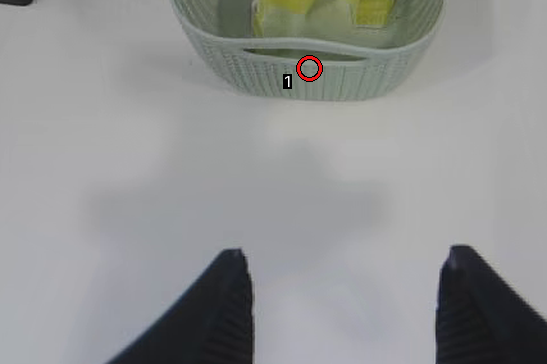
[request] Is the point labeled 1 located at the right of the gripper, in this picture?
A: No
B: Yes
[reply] A
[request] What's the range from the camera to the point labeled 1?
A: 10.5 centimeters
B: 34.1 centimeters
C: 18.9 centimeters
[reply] B
